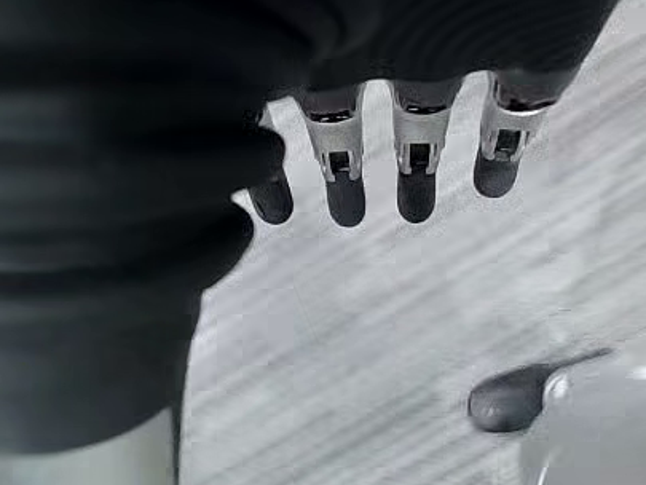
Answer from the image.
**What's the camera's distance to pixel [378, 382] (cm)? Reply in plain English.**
The depth of pixel [378, 382] is 62.7 cm.

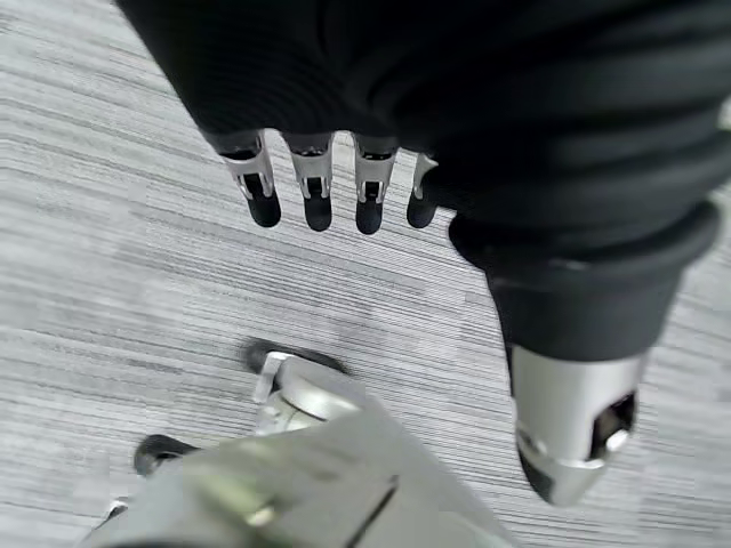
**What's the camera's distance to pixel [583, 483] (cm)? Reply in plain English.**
The depth of pixel [583, 483] is 9.5 cm.

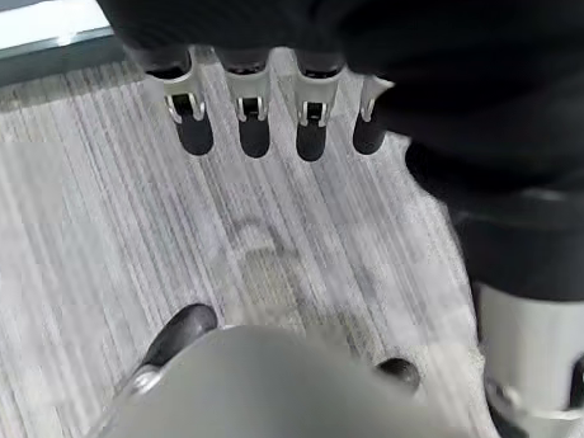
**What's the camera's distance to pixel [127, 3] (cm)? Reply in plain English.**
The depth of pixel [127, 3] is 8.1 cm.

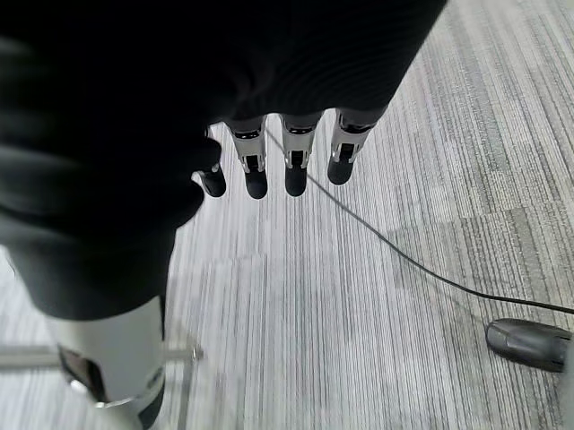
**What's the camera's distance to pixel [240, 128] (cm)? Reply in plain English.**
The depth of pixel [240, 128] is 11.7 cm.

